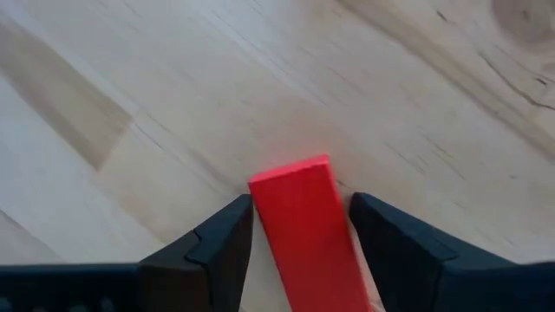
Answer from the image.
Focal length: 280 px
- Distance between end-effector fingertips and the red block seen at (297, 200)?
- roughly 1.4 cm
